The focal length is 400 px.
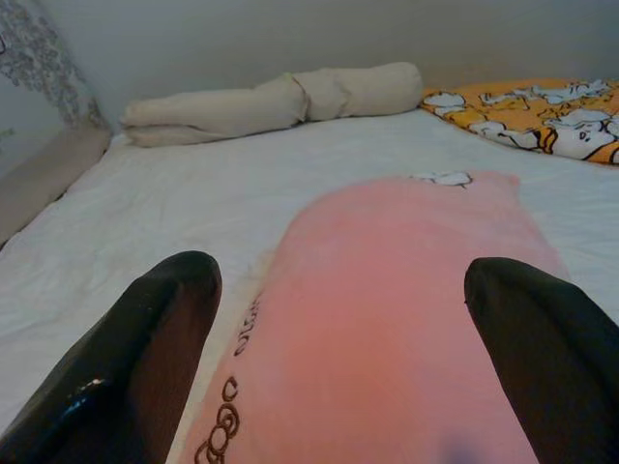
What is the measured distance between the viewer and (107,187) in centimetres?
80.6

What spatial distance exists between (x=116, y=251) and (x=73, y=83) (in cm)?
68.4

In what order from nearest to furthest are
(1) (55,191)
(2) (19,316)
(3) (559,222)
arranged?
(2) (19,316), (3) (559,222), (1) (55,191)

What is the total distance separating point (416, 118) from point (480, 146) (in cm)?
25.5

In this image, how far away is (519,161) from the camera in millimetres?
735

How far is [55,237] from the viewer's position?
62.7cm

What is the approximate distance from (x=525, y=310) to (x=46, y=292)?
21.97 inches

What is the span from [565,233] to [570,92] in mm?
822

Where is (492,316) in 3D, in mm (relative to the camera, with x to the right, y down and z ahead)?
(41, 19, 91)

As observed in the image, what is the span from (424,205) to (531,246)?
7.8 centimetres

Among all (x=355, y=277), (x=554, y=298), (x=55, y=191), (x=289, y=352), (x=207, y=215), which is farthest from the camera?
(x=55, y=191)

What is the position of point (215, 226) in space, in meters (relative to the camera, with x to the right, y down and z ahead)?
(-0.151, -0.010, 0.615)

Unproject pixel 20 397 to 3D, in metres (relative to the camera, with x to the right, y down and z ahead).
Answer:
(-0.252, 0.142, 0.343)

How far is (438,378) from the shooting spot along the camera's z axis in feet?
0.573

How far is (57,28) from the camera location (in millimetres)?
1006

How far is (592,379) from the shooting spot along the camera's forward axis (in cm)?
6.0

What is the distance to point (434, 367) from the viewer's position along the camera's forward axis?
178 mm

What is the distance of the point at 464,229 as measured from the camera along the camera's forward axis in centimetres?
27.1

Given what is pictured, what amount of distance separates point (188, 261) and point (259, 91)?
996mm

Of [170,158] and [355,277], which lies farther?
[170,158]

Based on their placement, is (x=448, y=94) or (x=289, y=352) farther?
(x=448, y=94)

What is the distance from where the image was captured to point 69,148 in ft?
3.012

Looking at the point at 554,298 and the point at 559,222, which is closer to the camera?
the point at 554,298
